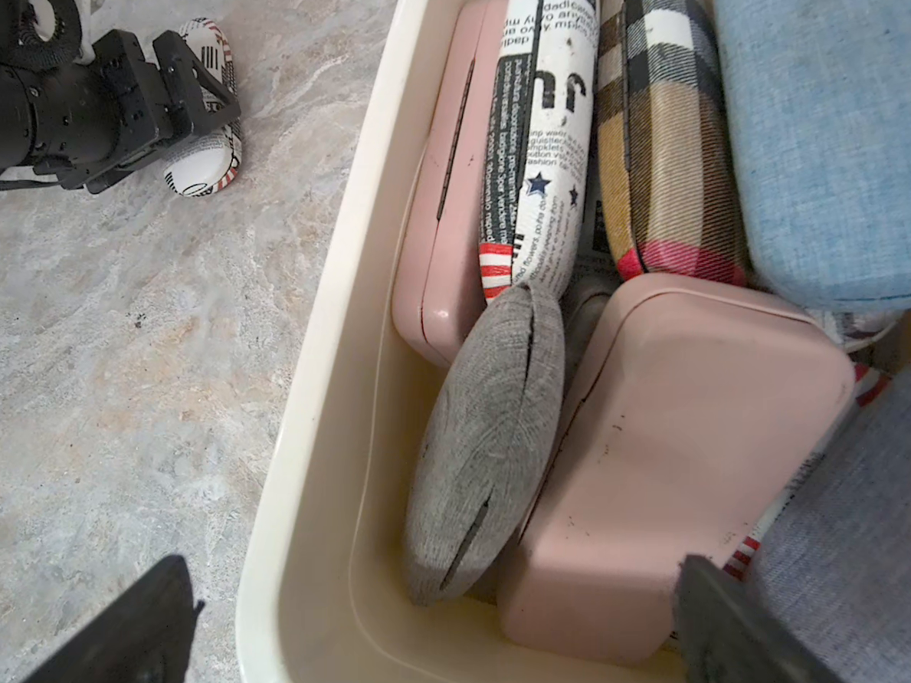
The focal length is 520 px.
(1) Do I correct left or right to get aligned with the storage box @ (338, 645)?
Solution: Left.
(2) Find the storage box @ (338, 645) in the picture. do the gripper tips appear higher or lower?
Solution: Higher.
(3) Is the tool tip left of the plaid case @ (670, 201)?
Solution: Yes.
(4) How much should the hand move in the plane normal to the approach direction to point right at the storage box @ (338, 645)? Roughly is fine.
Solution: Left by 3 centimetres, down by 10 centimetres.
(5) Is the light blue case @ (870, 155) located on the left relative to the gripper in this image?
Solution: No.
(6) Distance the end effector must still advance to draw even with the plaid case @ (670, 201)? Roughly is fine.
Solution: 11 centimetres.
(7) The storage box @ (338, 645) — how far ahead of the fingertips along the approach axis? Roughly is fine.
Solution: 5 centimetres.
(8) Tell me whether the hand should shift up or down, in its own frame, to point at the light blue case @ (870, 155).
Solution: Up.
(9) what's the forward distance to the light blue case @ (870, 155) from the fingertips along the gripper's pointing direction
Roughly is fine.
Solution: 9 centimetres.
